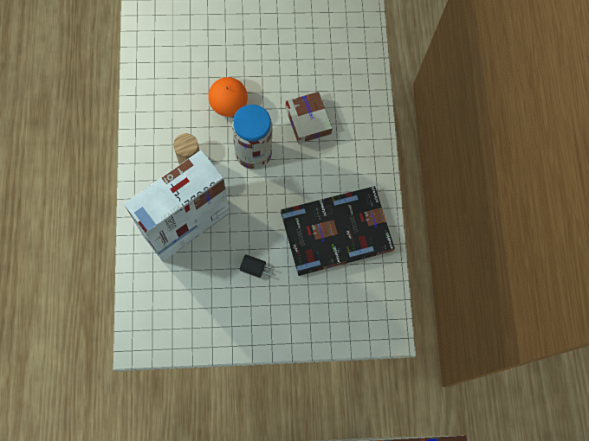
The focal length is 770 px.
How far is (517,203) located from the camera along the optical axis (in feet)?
4.977

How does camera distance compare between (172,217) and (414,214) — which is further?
(414,214)

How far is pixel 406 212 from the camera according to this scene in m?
2.368

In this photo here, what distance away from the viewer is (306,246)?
4.634 ft

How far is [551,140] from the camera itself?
4.358 ft

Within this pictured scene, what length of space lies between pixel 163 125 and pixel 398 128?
1.125m

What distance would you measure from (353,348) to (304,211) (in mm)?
264

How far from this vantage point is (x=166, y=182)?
4.068 ft

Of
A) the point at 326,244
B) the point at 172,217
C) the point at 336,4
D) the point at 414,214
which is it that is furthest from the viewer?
the point at 414,214

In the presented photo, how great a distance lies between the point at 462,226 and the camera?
193.4 cm

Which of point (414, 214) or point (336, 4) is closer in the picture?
point (336, 4)

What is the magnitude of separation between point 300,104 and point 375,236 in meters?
0.293

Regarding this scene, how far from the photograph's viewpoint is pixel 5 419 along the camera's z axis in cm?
216.6

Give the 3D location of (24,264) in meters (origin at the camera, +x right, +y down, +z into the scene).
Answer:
(-0.788, 0.128, 2.285)

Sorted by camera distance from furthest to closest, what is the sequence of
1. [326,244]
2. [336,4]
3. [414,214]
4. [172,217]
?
[414,214]
[336,4]
[326,244]
[172,217]

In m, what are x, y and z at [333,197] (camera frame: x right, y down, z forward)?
(0.073, -0.043, 1.439)

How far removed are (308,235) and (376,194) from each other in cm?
15.0

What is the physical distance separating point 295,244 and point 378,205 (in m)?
0.171

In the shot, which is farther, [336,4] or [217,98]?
[336,4]

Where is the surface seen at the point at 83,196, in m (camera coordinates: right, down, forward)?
(-0.635, -0.072, 2.347)

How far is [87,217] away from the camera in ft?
7.644

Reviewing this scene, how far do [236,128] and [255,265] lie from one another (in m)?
0.249

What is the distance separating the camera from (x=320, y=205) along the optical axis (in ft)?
4.706
